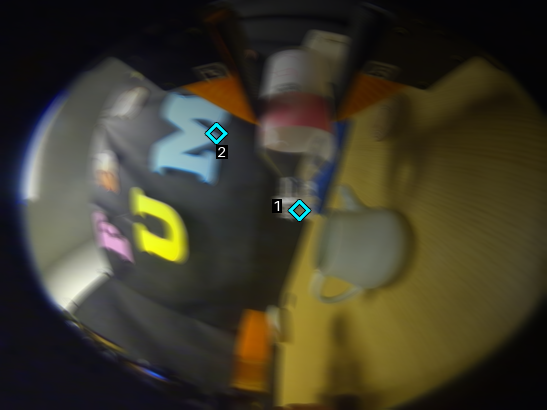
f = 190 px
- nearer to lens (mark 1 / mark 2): mark 1
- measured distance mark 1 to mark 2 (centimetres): 54.3
